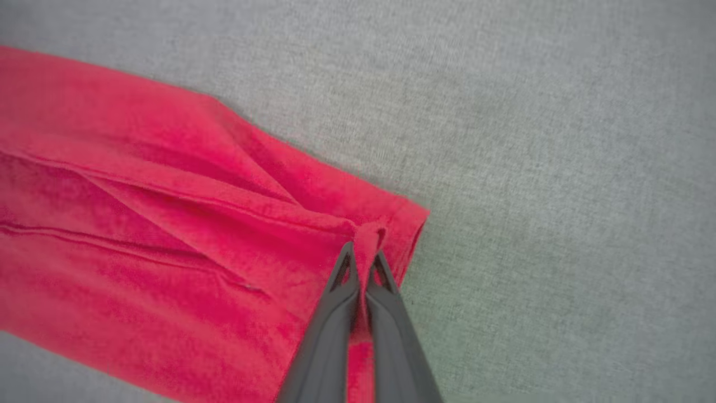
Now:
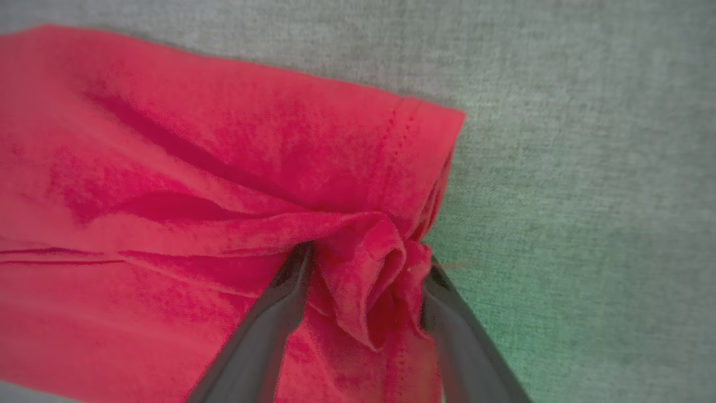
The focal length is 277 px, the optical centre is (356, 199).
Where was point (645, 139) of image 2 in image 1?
[525, 263]
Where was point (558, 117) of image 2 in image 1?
[478, 241]
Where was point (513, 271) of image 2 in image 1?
[442, 330]
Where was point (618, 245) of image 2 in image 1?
[506, 325]
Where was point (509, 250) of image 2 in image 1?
[441, 316]
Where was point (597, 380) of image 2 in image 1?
out of view
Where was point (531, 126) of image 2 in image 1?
[462, 243]
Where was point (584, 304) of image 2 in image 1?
[483, 361]
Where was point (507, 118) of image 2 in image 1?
[450, 236]
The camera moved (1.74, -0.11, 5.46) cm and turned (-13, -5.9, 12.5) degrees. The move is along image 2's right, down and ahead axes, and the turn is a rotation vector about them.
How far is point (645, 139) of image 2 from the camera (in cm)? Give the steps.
In image 1: (525, 263)
Lens distortion: too large to triangulate
Estimated depth ≈ 7.7 cm
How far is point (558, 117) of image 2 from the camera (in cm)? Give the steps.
In image 1: (478, 241)
Lens distortion: small
Corrected for the turn = (478, 241) rotated by (13, 5.9, -12.5) degrees = (514, 147)
Shift in x = 514 - 558 = -44 px
Pixels from centre = 514 - 356 = 158 px
Depth = (focal length · move right - pixels from centre · move ahead) / shift = (277 · 1.74 - 158 · 5.46) / (-44) = (481.98 - 862.68) / (-44) = -380.7 / (-44) = 8.7 cm
